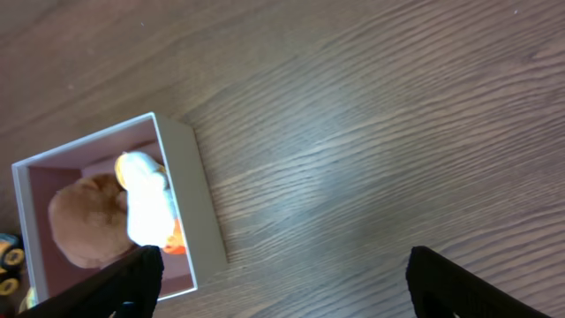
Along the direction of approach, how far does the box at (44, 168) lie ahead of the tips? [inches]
about 10.0 in
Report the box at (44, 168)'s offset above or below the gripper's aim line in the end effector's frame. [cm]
down 9.4 cm
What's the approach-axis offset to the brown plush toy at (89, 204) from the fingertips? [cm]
about 20.6 cm
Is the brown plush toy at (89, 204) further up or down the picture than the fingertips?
up
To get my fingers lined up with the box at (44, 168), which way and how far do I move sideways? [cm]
left 30.7 cm
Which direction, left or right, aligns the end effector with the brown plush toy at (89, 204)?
left
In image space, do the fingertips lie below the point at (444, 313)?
no
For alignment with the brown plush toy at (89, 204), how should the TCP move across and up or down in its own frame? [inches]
left 8.8 in and down 4.6 in
